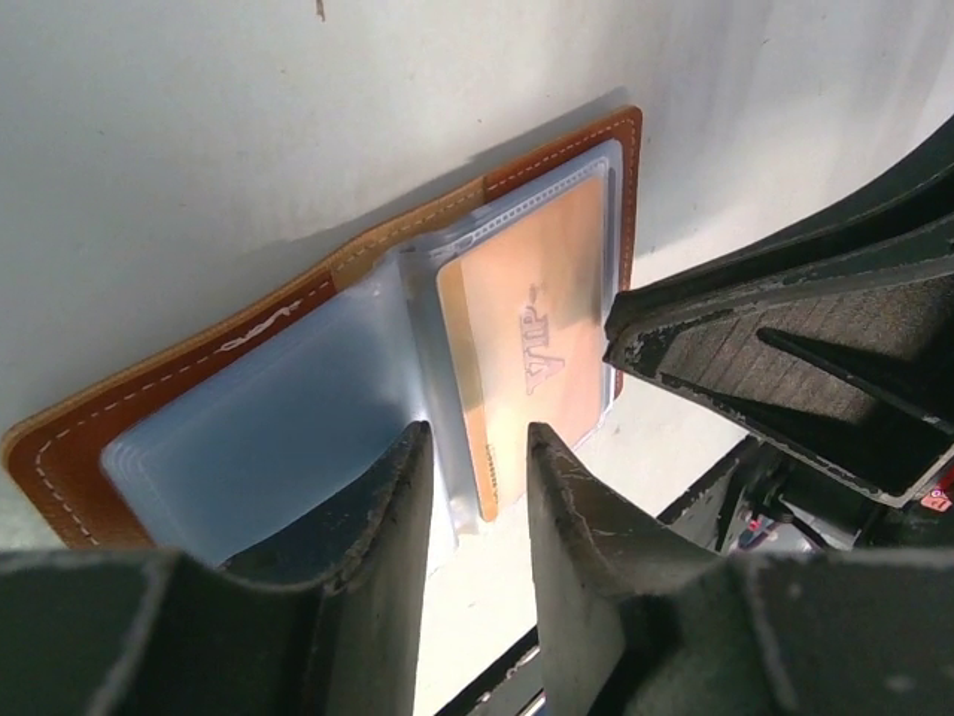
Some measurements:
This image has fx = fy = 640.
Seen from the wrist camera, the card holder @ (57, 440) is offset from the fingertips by 6.4 centimeters left.
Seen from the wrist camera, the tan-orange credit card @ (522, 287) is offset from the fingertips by 1.1 centimeters right.
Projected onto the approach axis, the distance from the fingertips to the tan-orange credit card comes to 3.3 centimeters.
